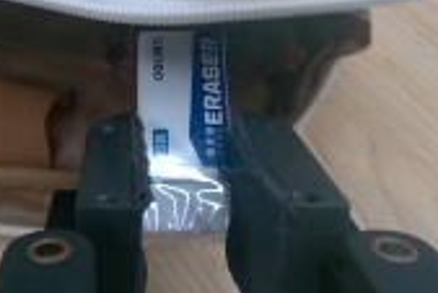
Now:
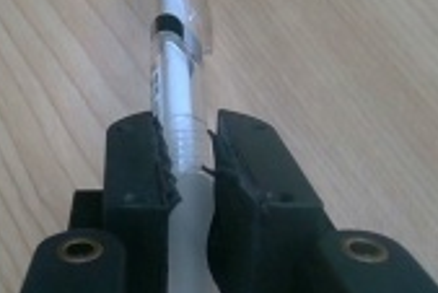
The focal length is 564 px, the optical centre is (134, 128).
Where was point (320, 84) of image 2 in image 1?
out of view
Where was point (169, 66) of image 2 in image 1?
out of view
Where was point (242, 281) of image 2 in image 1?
on the gripper
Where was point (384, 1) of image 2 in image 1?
out of view
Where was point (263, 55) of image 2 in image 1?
out of view
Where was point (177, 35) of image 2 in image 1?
out of view
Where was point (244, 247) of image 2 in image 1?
on the gripper
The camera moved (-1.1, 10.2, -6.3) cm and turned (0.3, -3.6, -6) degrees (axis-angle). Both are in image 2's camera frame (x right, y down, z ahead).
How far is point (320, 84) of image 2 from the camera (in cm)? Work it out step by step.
Same point in image 1: out of view, so can't triangulate
Depth ≈ 16.9 cm
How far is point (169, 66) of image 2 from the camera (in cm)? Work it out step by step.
Same point in image 1: out of view, so can't triangulate
Depth ≈ 10.2 cm
